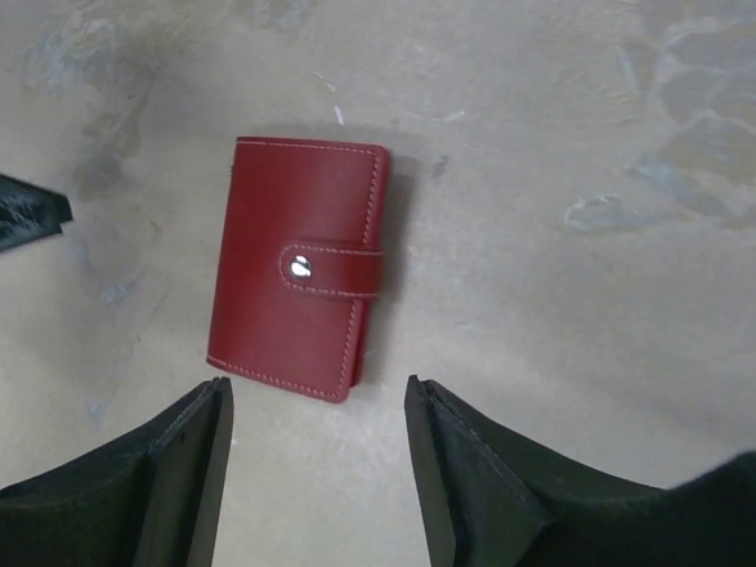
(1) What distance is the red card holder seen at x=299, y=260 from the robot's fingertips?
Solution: About 86 millimeters from the red card holder seen at x=299, y=260.
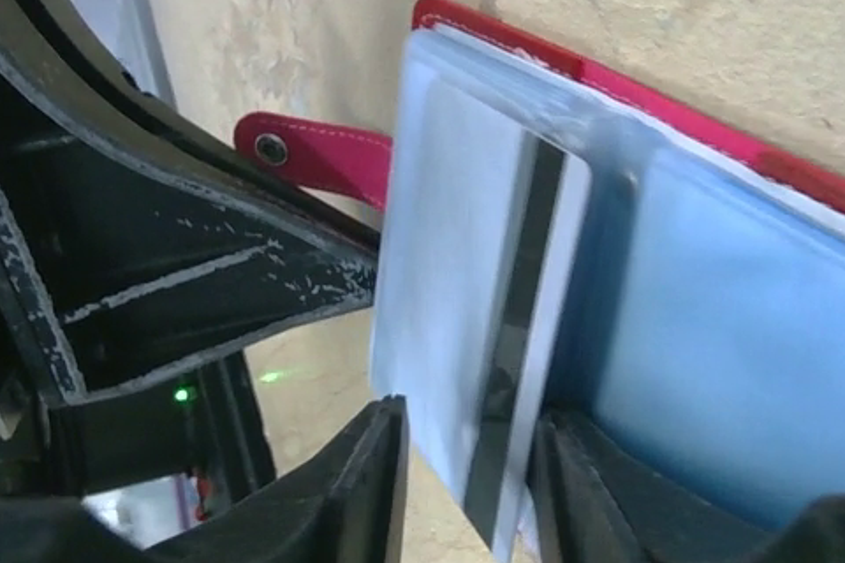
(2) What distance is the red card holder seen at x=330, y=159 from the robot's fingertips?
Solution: About 78 millimeters from the red card holder seen at x=330, y=159.
